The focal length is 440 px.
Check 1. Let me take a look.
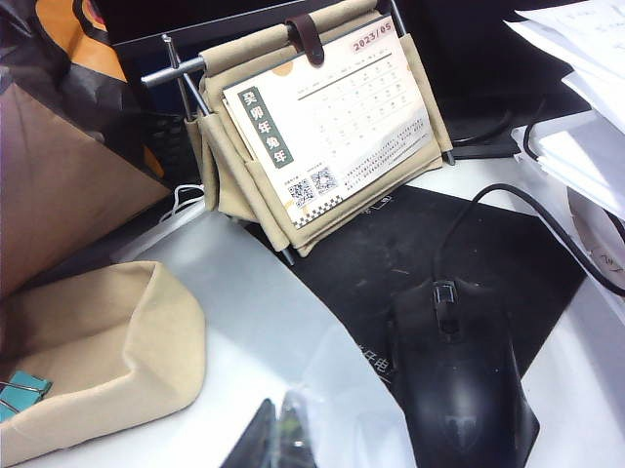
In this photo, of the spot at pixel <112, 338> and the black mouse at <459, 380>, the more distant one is the spot at pixel <112, 338>.
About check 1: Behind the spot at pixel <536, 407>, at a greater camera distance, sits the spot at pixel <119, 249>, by 6.9in.
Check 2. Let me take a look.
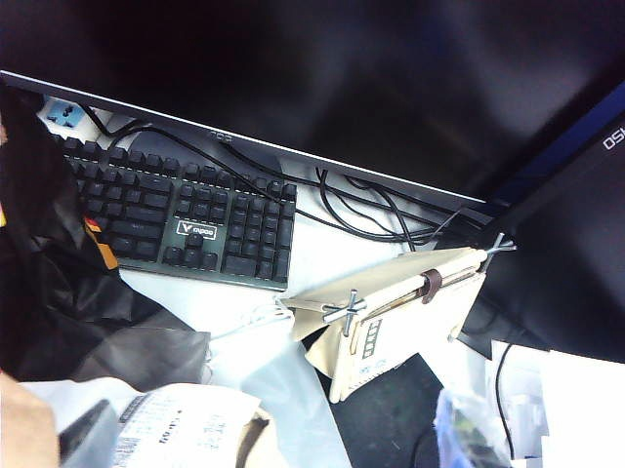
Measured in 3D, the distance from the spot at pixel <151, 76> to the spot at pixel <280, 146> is 5.3in.
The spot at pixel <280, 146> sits 18.1in from the camera.
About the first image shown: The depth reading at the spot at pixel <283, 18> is 17.5in.
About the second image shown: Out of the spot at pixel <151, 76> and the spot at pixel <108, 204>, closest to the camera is the spot at pixel <151, 76>.
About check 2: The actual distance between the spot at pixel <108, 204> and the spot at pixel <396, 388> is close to 15.4in.
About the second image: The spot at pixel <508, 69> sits 14.3in from the camera.
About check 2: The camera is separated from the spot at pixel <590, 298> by 19.8in.
